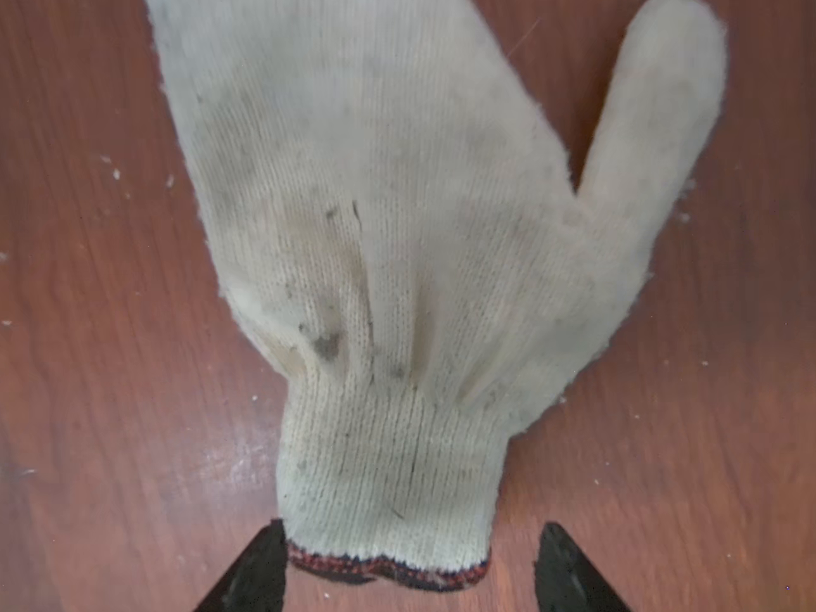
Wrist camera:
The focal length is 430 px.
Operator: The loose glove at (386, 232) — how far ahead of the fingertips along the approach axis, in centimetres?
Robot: 4.0 centimetres
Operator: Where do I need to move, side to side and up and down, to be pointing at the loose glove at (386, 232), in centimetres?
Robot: 0.8 centimetres to the left, 5.6 centimetres up
